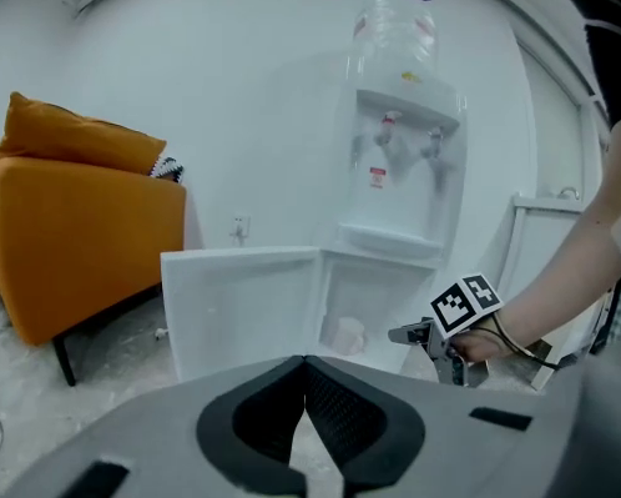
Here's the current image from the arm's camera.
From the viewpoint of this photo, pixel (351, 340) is 487 mm away.
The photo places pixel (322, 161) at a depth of 690 mm.
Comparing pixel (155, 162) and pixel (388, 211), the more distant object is pixel (155, 162).
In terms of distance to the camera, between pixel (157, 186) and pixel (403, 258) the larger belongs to pixel (157, 186).
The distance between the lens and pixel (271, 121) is 666 mm.
